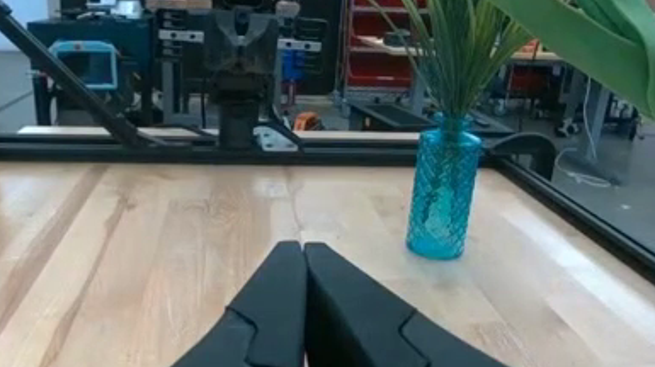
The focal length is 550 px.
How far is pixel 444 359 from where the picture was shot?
0.213 ft

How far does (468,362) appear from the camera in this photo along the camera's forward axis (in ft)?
0.212

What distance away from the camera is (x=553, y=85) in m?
4.436

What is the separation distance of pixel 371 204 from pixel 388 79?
151.81 inches

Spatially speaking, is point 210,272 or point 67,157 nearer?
point 210,272

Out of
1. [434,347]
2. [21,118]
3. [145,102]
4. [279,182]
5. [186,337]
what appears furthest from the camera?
[21,118]

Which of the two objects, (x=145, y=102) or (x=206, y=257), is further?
(x=145, y=102)

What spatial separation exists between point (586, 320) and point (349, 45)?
4029 millimetres

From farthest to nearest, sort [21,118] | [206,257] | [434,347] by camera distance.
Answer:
[21,118] → [206,257] → [434,347]

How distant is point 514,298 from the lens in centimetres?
48.2

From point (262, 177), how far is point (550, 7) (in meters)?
0.533

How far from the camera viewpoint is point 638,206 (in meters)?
3.104

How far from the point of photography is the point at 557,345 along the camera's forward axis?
1.399ft

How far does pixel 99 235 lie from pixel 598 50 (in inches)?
18.06

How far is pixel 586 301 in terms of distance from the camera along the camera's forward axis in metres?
0.487

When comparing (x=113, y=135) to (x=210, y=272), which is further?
(x=113, y=135)

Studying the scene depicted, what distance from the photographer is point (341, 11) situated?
4.315 meters

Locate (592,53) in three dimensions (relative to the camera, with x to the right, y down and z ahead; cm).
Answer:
(9.0, -4.5, 20.2)

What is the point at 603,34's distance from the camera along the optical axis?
0.650ft

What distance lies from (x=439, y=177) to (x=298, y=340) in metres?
0.462

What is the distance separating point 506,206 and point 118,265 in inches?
17.61

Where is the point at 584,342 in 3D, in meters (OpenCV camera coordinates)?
(0.185, 0.116, 0.432)

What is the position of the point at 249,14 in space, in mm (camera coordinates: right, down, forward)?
(-83, -177, 565)
